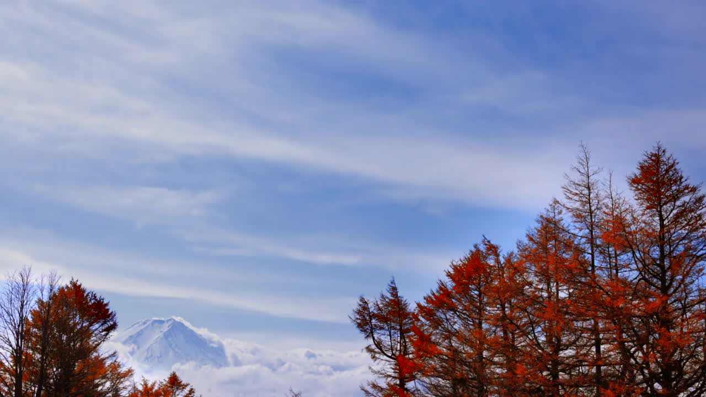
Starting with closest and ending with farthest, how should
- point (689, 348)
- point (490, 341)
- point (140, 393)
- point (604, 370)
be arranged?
point (689, 348)
point (604, 370)
point (490, 341)
point (140, 393)

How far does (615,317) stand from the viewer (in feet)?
56.6

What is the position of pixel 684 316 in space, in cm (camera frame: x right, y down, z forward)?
(1099, 393, 1700)

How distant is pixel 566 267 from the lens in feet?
63.5

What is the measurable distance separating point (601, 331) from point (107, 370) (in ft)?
81.4

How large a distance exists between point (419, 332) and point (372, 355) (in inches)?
205

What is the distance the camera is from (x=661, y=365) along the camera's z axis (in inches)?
642

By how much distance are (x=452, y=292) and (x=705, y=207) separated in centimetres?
1313

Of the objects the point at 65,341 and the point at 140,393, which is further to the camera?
the point at 140,393

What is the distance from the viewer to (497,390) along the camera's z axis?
22.2 metres

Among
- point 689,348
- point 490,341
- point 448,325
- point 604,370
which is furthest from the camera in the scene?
point 448,325

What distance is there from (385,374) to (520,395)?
43.0ft

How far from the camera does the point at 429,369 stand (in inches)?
1074

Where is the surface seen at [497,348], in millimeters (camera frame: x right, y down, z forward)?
(6360, 6602, 22500)

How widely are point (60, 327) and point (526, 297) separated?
22499 millimetres

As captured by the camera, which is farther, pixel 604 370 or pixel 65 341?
pixel 65 341

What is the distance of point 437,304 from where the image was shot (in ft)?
95.4

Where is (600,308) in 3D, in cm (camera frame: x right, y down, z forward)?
(858, 381, 1773)

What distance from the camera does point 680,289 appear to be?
17.8 metres

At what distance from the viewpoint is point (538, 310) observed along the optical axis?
21.5 metres

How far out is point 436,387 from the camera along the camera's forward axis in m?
27.7

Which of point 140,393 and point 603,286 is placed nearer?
point 603,286

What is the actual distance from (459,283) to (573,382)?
31.3 ft
